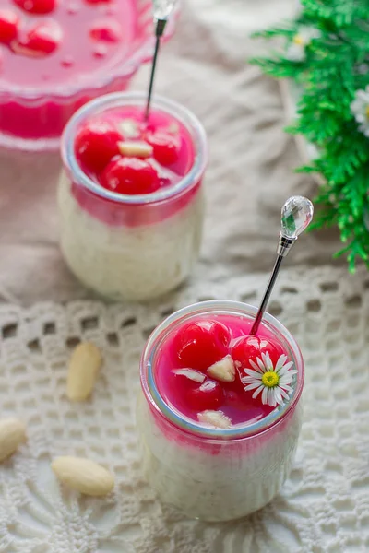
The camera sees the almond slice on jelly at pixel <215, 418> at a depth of 0.493 m.
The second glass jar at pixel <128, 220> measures 0.062 m across.
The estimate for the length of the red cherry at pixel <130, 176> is 0.024 m.
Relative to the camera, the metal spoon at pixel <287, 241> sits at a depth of 0.480 m.
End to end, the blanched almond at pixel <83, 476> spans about 0.027 m.
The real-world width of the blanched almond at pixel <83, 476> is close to 0.014 m.
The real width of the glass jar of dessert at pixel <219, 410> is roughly 0.061 m.
